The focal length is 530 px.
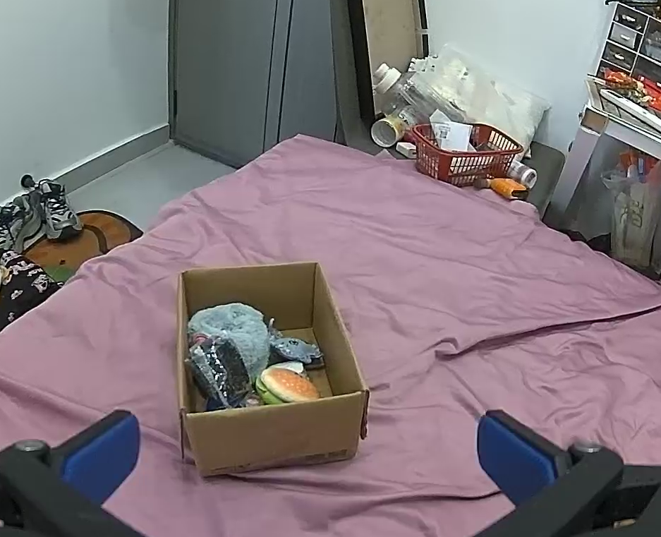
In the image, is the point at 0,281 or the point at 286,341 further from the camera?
the point at 0,281

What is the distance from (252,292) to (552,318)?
394 millimetres

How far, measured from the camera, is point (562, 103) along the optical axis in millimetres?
1180

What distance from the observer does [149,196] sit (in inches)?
64.97

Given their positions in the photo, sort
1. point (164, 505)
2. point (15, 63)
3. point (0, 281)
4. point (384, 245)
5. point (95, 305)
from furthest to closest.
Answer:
point (15, 63) → point (0, 281) → point (384, 245) → point (95, 305) → point (164, 505)

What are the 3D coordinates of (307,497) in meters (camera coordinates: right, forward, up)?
(-0.019, 0.429, -0.201)

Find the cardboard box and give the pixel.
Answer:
(271,367)

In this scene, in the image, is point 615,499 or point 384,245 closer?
point 615,499

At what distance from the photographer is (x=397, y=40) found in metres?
1.177

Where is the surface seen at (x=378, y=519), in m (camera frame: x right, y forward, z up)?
(0.044, 0.424, -0.220)

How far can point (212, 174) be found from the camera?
1801 millimetres

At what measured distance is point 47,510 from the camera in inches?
2.57

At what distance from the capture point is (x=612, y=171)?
110.1 cm

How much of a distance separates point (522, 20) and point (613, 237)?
0.567m

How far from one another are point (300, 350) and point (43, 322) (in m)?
0.318

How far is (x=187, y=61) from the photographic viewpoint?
1730 millimetres

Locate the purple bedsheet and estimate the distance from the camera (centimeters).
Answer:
[494,286], 70.7 centimeters

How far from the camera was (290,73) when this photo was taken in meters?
1.555

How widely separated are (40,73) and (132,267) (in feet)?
3.462
